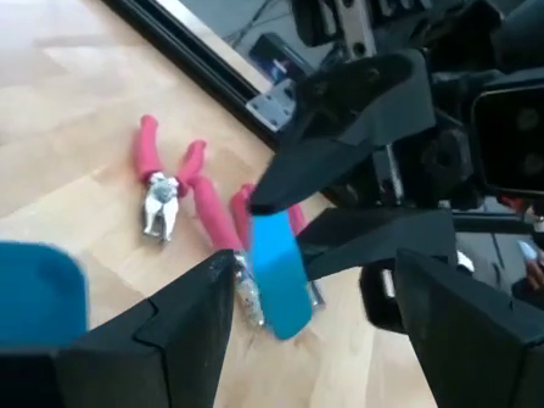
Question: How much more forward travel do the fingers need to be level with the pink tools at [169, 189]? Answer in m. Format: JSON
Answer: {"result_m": 0.201}

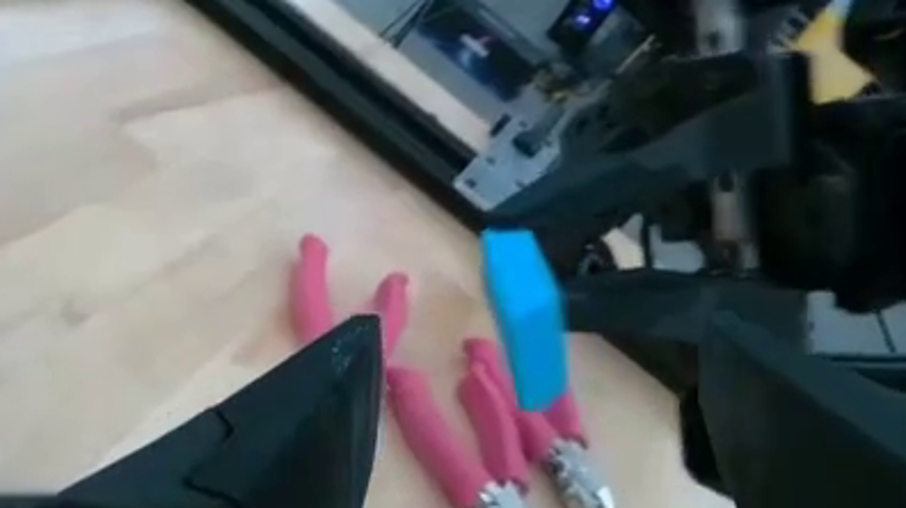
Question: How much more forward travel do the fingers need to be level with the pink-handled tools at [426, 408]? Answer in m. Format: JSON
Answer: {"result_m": 0.205}

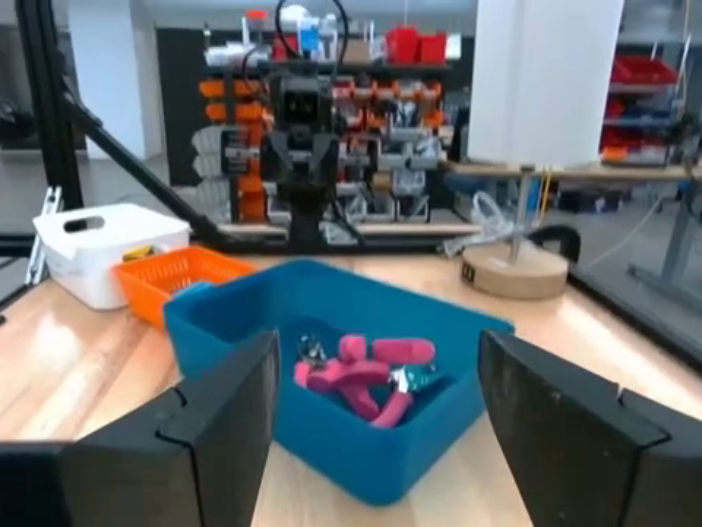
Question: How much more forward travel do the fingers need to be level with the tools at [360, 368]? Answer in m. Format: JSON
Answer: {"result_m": 0.226}

